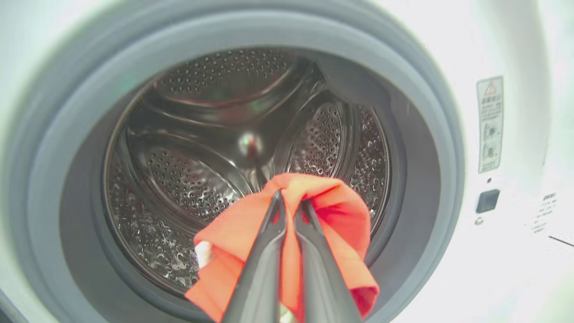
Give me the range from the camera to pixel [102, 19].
0.101 meters
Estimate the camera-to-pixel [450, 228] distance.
0.202 meters
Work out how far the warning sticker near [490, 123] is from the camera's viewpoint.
0.172 meters
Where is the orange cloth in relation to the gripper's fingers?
The orange cloth is held between the gripper's two fingers.
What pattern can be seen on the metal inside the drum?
Lots of small round holes
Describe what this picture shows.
A gripper with two dark fingers holds a piece of orange cloth in front of the open drum of a white washing machine.
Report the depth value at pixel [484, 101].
0.164 meters
